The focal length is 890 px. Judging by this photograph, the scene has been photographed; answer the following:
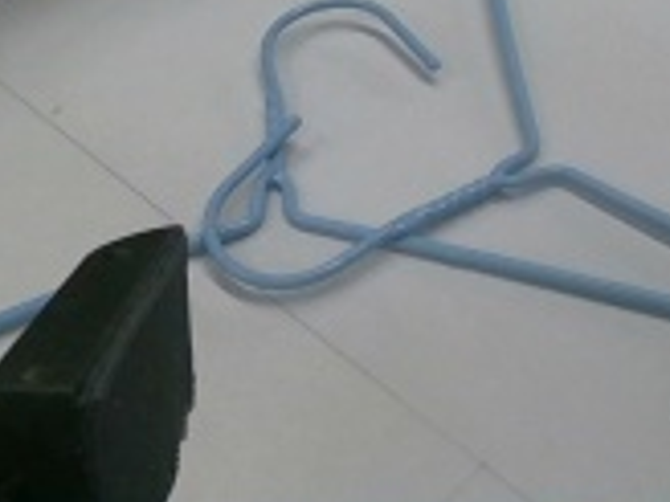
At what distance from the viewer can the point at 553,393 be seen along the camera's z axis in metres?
0.21

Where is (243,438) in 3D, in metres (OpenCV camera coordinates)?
(-0.022, 0.045, 0.216)

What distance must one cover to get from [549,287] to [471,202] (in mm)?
37

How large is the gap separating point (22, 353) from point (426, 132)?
0.21m

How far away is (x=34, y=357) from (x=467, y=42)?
0.25 metres

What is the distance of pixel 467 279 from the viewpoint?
238 millimetres

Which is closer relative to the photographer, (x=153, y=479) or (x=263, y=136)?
(x=153, y=479)

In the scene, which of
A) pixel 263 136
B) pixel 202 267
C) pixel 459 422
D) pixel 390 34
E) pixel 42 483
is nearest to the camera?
pixel 42 483

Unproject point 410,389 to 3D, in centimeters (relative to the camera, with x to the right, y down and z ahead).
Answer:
(1.9, 3.4, 21.8)

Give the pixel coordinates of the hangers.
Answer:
[349, 238]

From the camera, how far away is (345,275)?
9.62 inches

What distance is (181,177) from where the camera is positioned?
11.01 inches

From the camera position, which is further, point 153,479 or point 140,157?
point 140,157

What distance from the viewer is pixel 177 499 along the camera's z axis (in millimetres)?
207

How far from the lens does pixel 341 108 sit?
11.43 inches

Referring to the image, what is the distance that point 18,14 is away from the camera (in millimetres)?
354

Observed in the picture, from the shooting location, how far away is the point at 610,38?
295 mm
